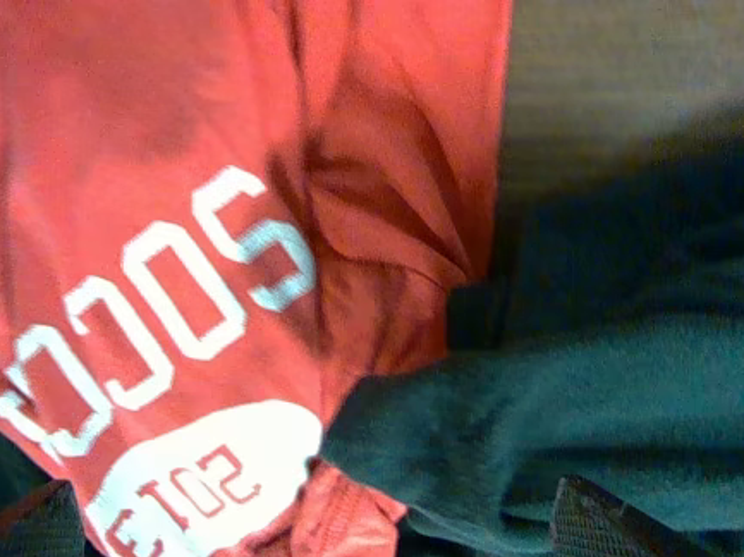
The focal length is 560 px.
Question: What is the projected distance from the fingertips to the red shirt at pixel [165, 224] along the approach direction in centimeters?
Answer: 12.0cm

Question: What move in the plane perpendicular to the gripper's axis makes the tool tip face the red shirt at pixel [165, 224] head-on in centimeters?
Answer: 5.4cm to the left / 1.3cm up

